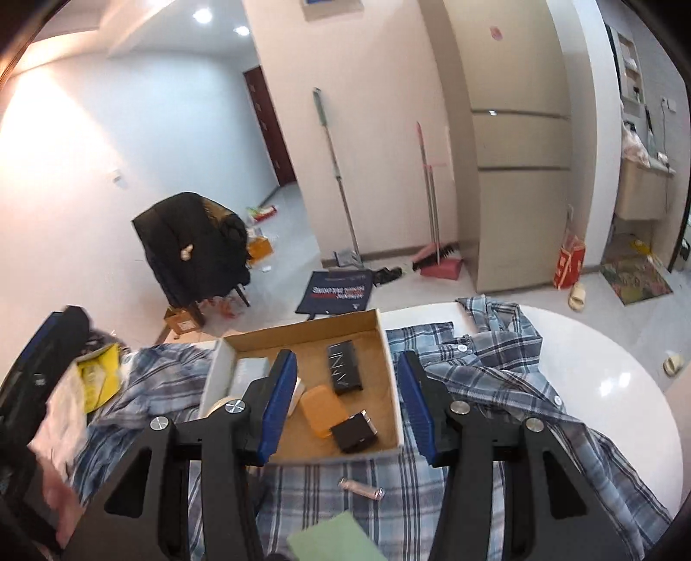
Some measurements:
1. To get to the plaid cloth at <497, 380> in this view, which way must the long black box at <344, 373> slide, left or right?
Right.
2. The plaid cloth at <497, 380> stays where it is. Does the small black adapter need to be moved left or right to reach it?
Right.
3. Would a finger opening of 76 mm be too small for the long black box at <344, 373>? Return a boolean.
False
